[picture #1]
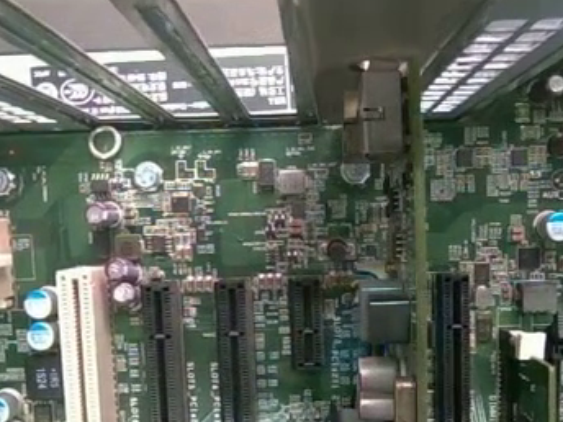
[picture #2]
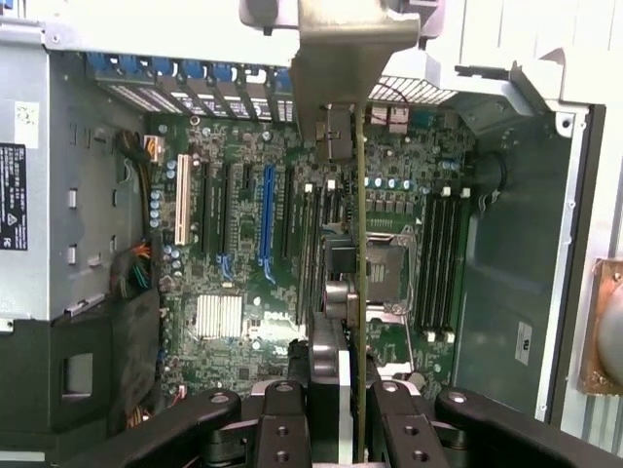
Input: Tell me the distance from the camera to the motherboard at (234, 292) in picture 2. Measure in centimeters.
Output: 38.6 cm
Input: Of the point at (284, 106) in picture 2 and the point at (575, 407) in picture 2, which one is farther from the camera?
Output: The point at (575, 407) in picture 2
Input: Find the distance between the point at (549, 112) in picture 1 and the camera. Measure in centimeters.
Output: 18.0 cm
